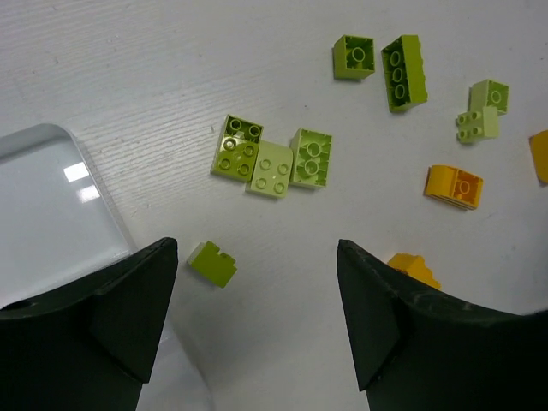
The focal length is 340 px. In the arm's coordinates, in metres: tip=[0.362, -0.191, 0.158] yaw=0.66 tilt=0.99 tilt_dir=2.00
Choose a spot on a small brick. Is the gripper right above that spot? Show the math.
Small brick: pixel (211, 262)
Spot straight below the gripper: (211, 239)
Error right in the image ≈ -0.001 m
Error up in the image ≈ -0.017 m
Image right, in the arm's axes = (cos(yaw), sin(yaw)) = (cos(0.66), sin(0.66)) = (0.790, 0.613)
Image up, in the arm's axes = (-sin(yaw), cos(yaw)) = (-0.613, 0.790)
Move = error right × image right + error up × image up = -0.001 × (0.790, 0.613) + (-0.017) × (-0.613, 0.790) = (0.010, -0.014) m
Target = tip + move = (0.362, -0.191) + (0.010, -0.014) = (0.372, -0.205) m
Length of the move = √(0.010² + (-0.014)²) = 0.017 m
Lined up (within 0.02 m)? 0.017 < 0.02, so yes
